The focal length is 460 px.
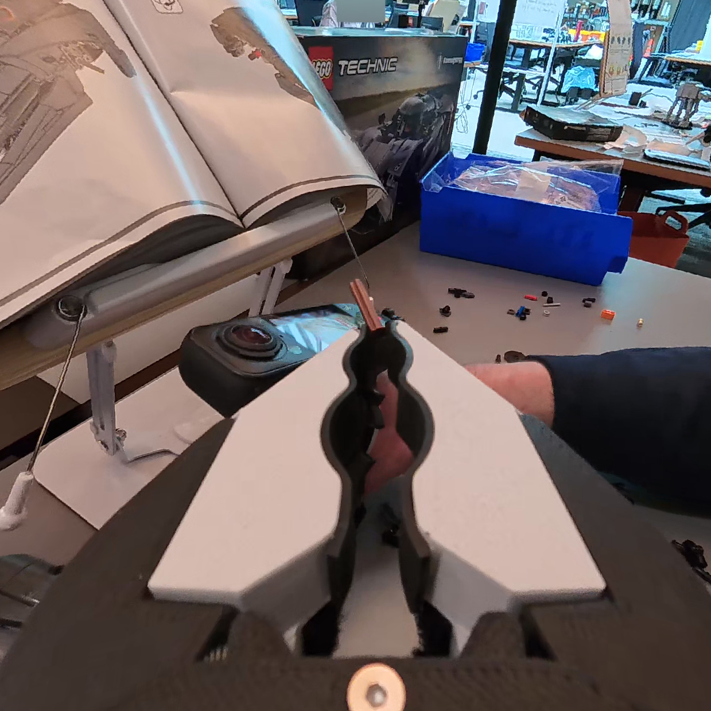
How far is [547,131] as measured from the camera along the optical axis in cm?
171.1

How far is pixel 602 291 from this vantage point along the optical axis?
2.061 ft

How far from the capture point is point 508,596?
0.197ft

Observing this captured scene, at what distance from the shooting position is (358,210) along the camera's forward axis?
38.0cm

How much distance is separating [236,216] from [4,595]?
22.0cm

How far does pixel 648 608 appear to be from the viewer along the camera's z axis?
0.06 meters

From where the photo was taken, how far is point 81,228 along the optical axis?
0.19 meters

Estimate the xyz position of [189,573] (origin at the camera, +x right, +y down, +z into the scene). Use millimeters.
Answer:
(-23, 31, 66)

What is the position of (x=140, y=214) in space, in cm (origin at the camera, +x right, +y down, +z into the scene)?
(-8.9, -5.9, 20.4)

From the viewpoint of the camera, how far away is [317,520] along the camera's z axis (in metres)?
0.07

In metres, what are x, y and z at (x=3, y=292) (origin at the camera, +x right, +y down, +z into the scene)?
(-0.128, -0.023, 0.179)

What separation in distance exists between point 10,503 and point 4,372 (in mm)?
55

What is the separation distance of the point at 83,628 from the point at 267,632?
0.078ft

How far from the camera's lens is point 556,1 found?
15.185ft

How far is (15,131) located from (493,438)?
22.3 centimetres

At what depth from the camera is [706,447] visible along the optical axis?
0.30 metres
